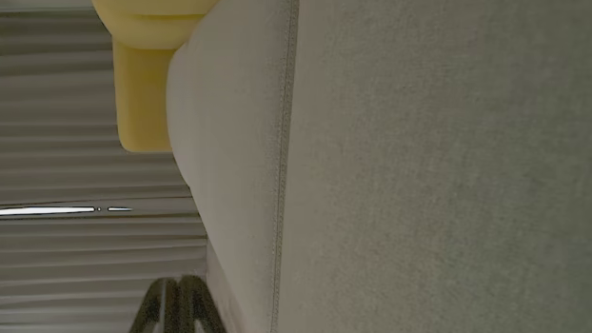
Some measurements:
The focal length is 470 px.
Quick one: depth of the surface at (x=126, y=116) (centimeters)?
271.1 centimeters

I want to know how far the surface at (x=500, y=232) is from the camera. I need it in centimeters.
17.4 centimeters

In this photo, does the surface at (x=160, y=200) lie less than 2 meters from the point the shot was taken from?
nope

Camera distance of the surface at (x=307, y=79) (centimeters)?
37.1 centimeters

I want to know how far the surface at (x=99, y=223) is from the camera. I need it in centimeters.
357.4 centimeters

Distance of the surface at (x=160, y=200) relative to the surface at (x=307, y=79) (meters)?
3.498 meters

